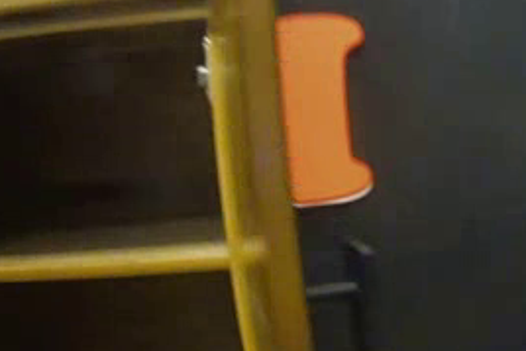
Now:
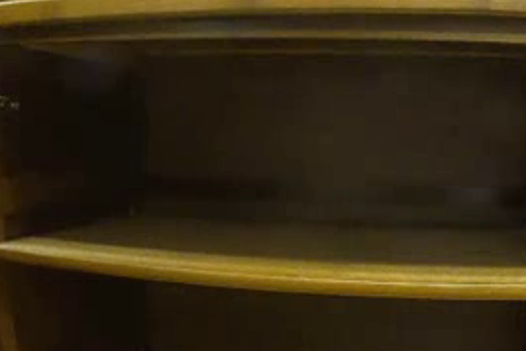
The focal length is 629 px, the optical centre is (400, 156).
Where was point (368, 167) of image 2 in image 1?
[94, 169]
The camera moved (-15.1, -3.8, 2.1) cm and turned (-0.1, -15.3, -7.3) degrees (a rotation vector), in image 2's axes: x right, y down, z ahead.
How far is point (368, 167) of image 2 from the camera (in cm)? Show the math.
In image 1: (94, 169)
Lens distortion: too large to triangulate
Depth ≈ 84.6 cm
